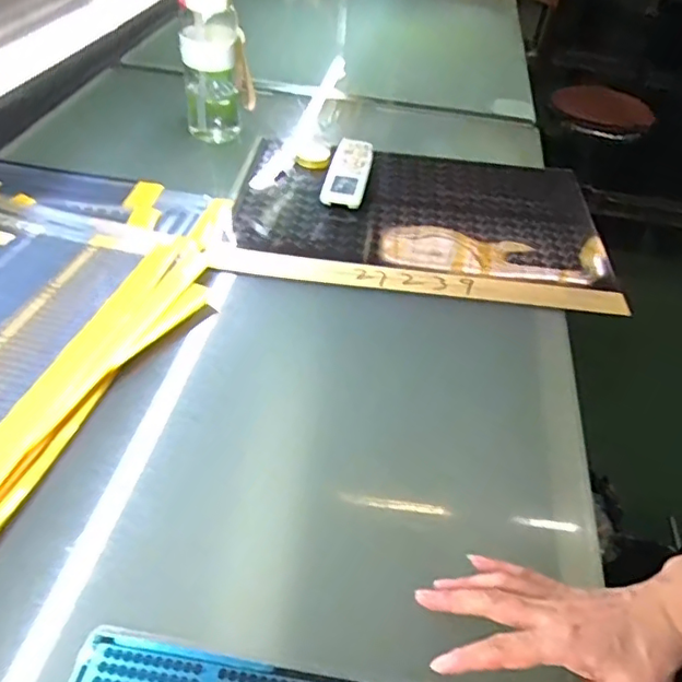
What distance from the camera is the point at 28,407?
541 millimetres

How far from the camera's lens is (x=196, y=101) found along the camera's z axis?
98.2 cm

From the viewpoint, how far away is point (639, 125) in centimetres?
188.5

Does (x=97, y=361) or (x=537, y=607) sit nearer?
(x=537, y=607)

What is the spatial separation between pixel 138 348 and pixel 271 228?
282 mm

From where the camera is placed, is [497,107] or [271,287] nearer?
[271,287]

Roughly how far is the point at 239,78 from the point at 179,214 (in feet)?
1.090

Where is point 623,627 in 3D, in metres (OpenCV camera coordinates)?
(0.173, 0.176, 0.383)

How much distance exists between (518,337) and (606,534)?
21.7 centimetres

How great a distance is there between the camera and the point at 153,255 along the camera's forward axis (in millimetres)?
711

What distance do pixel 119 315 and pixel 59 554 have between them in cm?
24.4

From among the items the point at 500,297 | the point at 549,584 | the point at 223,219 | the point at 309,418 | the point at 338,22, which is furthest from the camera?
the point at 338,22

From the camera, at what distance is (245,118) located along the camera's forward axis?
3.341 feet

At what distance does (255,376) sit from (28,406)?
0.699ft

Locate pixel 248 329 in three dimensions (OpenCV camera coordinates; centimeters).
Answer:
(-9.7, -1.2, 65.7)

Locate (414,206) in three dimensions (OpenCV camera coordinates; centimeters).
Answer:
(10.7, -19.5, 90.5)

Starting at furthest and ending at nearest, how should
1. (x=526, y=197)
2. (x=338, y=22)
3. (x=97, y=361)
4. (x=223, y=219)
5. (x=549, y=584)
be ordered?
(x=338, y=22) > (x=526, y=197) > (x=223, y=219) > (x=97, y=361) > (x=549, y=584)

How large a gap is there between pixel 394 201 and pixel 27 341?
0.527m

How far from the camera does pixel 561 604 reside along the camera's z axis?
414mm

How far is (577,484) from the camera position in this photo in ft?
1.853

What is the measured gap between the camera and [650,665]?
374mm

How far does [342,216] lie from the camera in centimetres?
85.0

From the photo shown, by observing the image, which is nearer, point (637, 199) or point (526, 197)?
point (526, 197)
